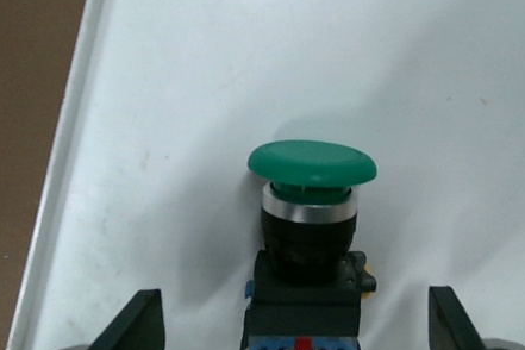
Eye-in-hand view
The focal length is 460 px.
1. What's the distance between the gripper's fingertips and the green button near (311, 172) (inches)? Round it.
2 in
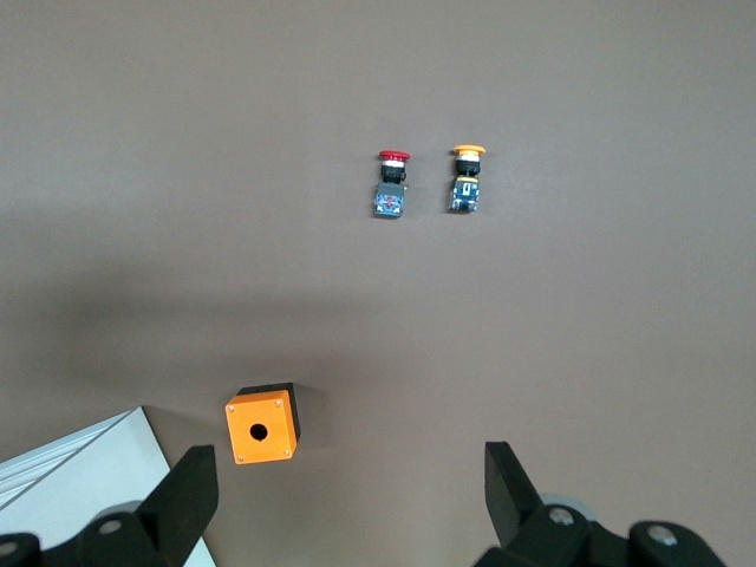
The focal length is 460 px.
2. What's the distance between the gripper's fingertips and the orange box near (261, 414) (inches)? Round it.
17 in
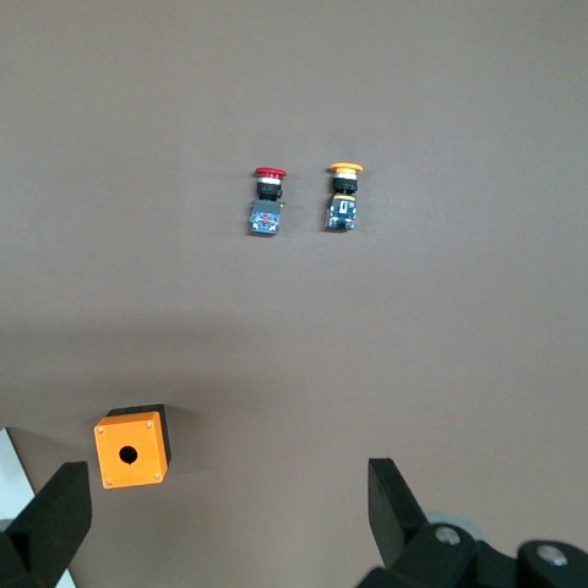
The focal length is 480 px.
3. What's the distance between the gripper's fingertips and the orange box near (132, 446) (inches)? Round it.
17 in
